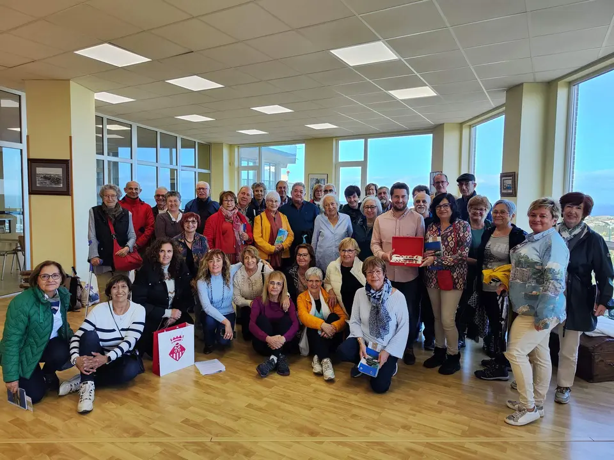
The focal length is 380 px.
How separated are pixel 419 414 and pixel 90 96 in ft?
21.8

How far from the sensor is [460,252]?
3127 millimetres

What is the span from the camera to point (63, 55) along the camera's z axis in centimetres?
475

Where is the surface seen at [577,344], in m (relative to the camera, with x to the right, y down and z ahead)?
(2.02, 0.86, 2.84)

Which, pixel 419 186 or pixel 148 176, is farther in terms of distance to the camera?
pixel 148 176

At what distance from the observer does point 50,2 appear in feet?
11.3

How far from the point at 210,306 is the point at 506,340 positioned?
103 inches

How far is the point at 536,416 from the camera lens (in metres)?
2.57

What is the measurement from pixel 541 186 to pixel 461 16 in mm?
3343

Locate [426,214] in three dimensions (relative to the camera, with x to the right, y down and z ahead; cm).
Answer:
(123, -15, 390)

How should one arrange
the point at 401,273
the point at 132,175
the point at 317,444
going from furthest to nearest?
the point at 132,175 → the point at 401,273 → the point at 317,444

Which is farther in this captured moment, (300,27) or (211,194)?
(211,194)

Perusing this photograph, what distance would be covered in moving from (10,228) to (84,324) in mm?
4729

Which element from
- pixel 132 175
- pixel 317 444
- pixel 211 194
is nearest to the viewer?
pixel 317 444

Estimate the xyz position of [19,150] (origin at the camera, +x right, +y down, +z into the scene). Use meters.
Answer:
(-4.75, -1.32, 6.27)

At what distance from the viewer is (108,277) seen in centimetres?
502

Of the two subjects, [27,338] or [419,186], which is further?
[419,186]

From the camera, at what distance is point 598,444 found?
2.35 meters

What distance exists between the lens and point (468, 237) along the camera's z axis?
3.13m

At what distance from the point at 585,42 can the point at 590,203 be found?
8.34ft

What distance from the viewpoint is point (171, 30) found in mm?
4023

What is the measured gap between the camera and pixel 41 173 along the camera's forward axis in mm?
5836

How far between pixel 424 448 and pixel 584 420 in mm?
1253
